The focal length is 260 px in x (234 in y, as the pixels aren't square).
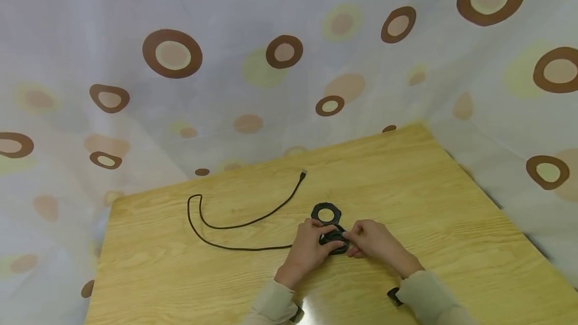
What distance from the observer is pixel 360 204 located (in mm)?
668

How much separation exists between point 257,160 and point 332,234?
32.6 centimetres

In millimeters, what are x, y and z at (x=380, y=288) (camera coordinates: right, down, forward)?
(184, 283, 545)

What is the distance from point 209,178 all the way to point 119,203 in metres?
0.290

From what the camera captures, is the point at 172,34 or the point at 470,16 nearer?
the point at 172,34

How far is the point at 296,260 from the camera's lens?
0.489 meters

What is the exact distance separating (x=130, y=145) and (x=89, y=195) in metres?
0.202

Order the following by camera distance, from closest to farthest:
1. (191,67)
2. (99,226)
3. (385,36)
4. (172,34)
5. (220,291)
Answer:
(172,34), (191,67), (385,36), (220,291), (99,226)

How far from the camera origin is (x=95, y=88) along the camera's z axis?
1.463ft

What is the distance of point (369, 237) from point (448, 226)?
232mm

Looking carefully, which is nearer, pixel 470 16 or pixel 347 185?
pixel 470 16

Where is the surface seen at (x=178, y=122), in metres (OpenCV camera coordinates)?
(-0.256, -0.103, 0.568)

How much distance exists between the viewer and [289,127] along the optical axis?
68.6 centimetres

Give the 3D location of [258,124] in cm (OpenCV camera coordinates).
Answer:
(-7.9, -10.7, 64.7)

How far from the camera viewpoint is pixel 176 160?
0.688 m

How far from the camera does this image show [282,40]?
476 mm

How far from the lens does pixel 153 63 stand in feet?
1.450

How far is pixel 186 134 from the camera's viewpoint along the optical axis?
0.609 meters

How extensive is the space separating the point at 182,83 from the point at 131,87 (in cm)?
9.6

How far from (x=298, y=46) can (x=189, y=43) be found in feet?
0.663

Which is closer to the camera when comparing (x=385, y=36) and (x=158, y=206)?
(x=385, y=36)

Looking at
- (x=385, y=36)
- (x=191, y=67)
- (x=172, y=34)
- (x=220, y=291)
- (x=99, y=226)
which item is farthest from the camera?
(x=99, y=226)

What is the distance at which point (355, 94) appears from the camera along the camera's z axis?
64.5cm
